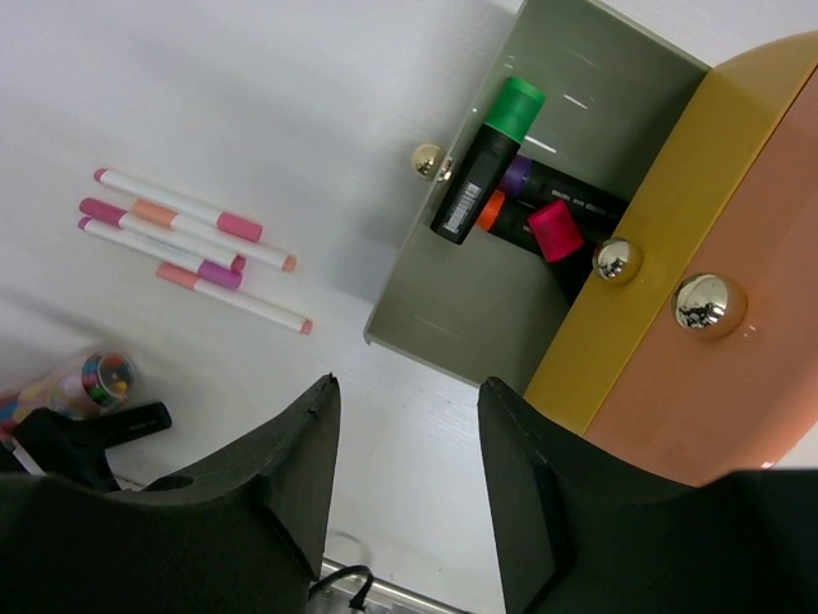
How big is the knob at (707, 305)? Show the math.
True size ≈ 2.0 cm
Endpoints: (695, 332), (722, 277)
Apparent size = √((722 − 695)² + (332 − 277)²) = 61 px
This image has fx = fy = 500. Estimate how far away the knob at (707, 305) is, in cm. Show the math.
Depth = focal length × true size / apparent size = 500 × 2.0 / 61 = 16.4 cm
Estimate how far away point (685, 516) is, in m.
0.043
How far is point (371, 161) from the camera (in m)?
0.358
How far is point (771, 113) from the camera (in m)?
0.191
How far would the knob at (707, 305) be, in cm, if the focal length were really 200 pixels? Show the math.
Depth = focal length × true size / apparent size = 200 × 2.0 / 61 = 6.6 cm
